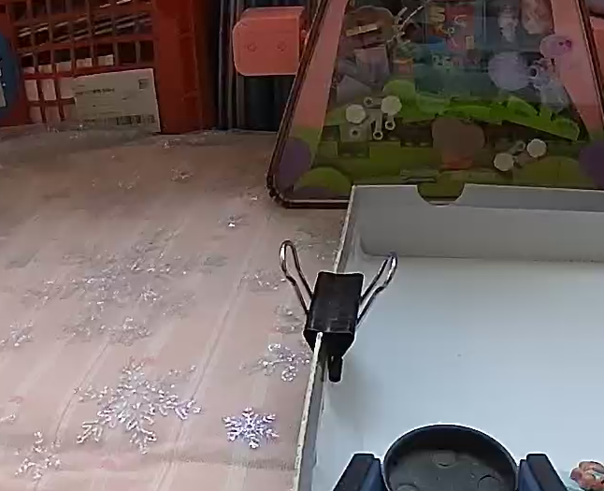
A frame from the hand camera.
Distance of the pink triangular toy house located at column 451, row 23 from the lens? Around 329 millimetres.
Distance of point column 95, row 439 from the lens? Around 222 millimetres.
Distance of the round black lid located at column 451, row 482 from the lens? Around 157 millimetres.
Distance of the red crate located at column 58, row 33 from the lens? Around 434 millimetres.
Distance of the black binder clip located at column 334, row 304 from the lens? Around 220 millimetres.
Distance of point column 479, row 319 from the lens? Around 263 millimetres.
